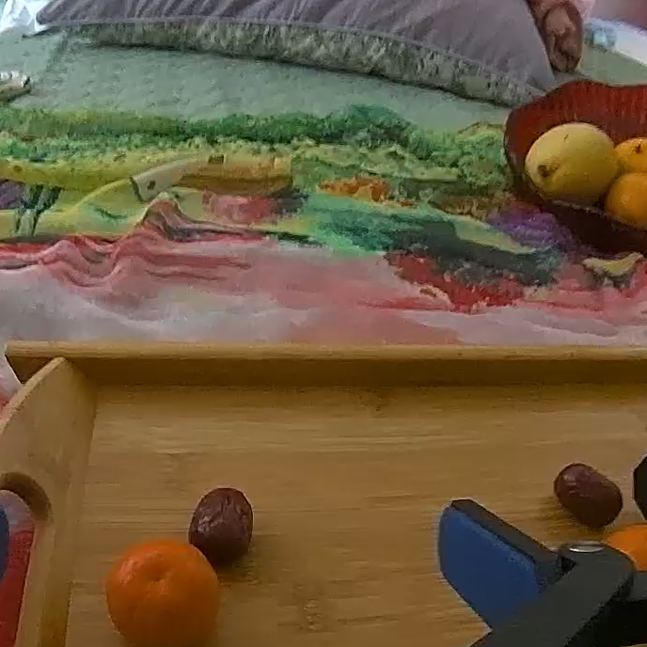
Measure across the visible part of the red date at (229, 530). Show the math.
Actual size ≈ 2.4 cm
Edges: (199, 501), (248, 549)
Size in the image = sqrt((248 - 199)^2 + (549 - 501)^2) = 69 px
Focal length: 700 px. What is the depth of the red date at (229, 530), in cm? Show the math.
Depth = focal length * actual size / size in the image = 700 * 2.4 / 69 = 24.3 cm
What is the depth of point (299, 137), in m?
0.602
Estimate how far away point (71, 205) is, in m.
0.469
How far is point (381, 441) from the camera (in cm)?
29.6
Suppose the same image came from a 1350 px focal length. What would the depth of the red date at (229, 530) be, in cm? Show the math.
Depth = focal length * actual size / size in the image = 1350 * 2.4 / 69 = 47.0 cm
